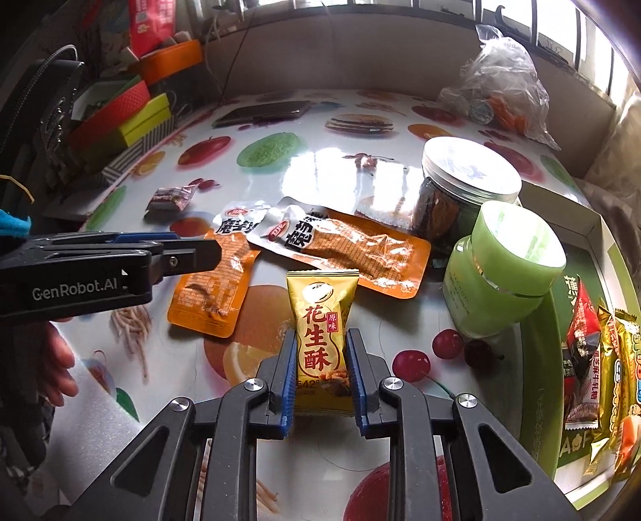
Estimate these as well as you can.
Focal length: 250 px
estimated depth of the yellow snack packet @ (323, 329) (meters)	0.11
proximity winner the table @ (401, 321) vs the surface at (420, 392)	surface at (420, 392)
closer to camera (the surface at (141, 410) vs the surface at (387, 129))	surface at (141, 410)
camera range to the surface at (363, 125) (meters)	0.29
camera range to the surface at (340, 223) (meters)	0.17
